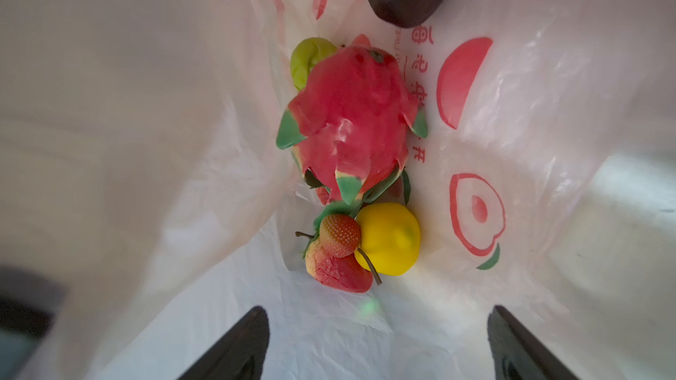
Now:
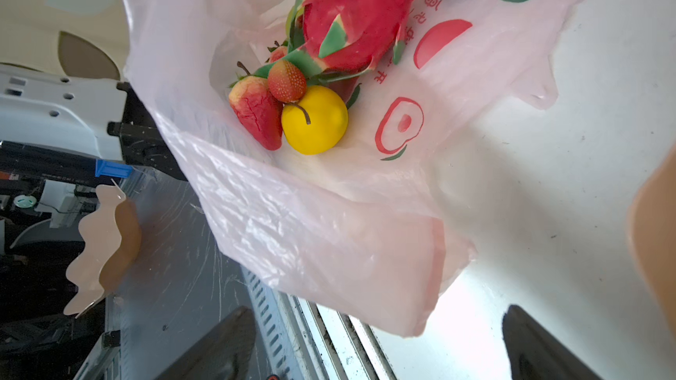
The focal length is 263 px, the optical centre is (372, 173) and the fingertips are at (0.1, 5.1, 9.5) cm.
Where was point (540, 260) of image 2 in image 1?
out of view
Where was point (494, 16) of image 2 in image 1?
[519, 9]
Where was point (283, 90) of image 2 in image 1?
[340, 253]
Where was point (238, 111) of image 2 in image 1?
[321, 281]
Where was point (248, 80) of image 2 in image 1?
[311, 249]
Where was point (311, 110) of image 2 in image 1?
[375, 252]
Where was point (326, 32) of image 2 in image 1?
[336, 184]
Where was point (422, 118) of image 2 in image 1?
[499, 200]
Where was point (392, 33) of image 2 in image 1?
[400, 125]
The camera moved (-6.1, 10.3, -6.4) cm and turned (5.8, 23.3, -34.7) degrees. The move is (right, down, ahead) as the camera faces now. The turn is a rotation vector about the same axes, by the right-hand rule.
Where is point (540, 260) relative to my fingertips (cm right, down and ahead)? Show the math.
In image 1: out of view, so can't triangulate
Depth by eye ≈ 17.9 cm
Right of the camera ≈ 11.4 cm
Down from the camera ≈ 5.5 cm
Offset = (right, down, depth) - fingertips = (11.4, 5.5, 17.9) - (0.1, 5.1, 9.5) = (11.3, 0.4, 8.4) cm
Between the fingers? no
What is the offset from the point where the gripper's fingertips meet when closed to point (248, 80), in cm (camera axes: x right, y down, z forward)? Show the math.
In image 1: (311, 249)
Lens distortion: small
With the camera's turn undone = (311, 249) rotated by (-5.8, -23.3, 34.7) degrees = (126, 200)
Shift in x = 126 - 248 = -122 px
Pixels from centre = 126 - 372 = -246 px
Depth = (focal length × move right - pixels from centre × move ahead) / shift = (263 × (-6.1) - (-246) × (-6.4)) / (-122) = (-1604.3 - 1574.4) / (-122) = -3178.7 / (-122) = 26.1 cm
Right of the camera ≈ -12.3 cm
Down from the camera ≈ -8.6 cm
Offset = (right, down, depth) - fingertips = (-12.3, -8.6, 26.1) - (0.1, 5.1, 9.5) = (-12.4, -13.7, 16.6) cm
Between the fingers? no
